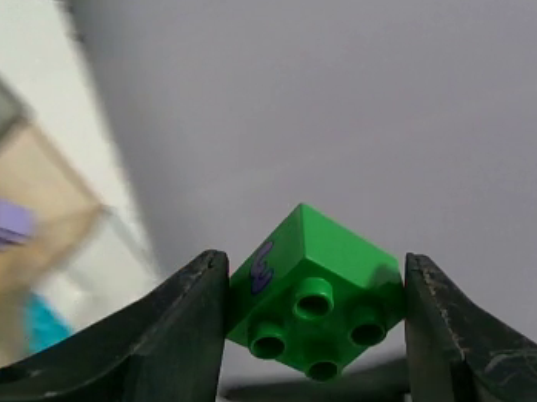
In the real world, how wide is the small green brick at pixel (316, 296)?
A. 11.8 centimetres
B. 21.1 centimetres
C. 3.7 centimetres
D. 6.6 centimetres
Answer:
C
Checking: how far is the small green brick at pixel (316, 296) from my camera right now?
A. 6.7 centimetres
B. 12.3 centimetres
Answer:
B
